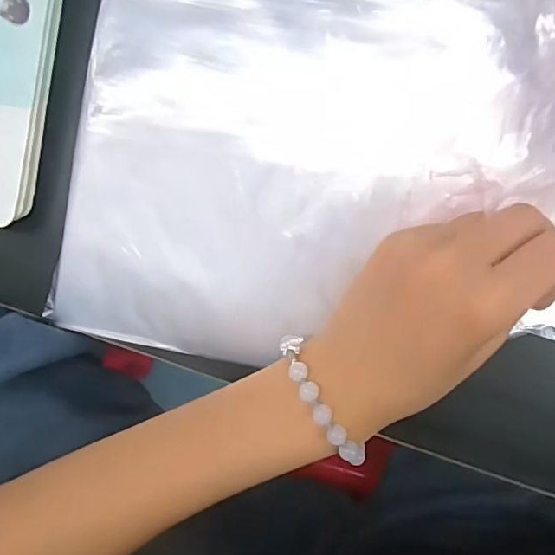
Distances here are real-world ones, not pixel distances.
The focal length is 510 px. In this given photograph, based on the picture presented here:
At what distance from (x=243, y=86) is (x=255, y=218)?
0.232ft

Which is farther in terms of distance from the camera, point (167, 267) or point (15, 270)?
point (15, 270)

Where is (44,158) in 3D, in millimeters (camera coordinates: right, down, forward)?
(-142, -73, 314)

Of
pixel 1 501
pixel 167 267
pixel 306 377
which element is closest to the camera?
pixel 306 377

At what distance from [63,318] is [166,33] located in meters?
0.180

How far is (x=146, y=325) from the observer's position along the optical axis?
30.8 centimetres

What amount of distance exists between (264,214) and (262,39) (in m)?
0.093

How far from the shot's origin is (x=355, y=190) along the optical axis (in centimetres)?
25.6

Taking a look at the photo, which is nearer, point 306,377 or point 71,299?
point 306,377

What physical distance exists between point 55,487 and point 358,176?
0.691ft

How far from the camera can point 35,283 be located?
1.079ft

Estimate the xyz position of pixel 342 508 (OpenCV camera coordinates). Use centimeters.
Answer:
(6.2, 21.9, 48.3)

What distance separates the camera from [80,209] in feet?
0.994

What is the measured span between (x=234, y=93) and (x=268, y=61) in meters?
0.025

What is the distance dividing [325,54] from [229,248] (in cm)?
11.5

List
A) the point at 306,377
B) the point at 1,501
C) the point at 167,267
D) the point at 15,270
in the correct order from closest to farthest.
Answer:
the point at 306,377
the point at 1,501
the point at 167,267
the point at 15,270

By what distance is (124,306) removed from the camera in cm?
30.7

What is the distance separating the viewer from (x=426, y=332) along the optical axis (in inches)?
7.49

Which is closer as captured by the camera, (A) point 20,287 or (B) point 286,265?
(B) point 286,265

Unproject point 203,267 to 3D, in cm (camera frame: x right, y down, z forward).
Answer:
(-4.2, -0.7, 29.3)

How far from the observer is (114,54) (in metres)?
0.290

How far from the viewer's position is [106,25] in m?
0.293

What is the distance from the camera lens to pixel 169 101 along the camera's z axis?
0.914ft
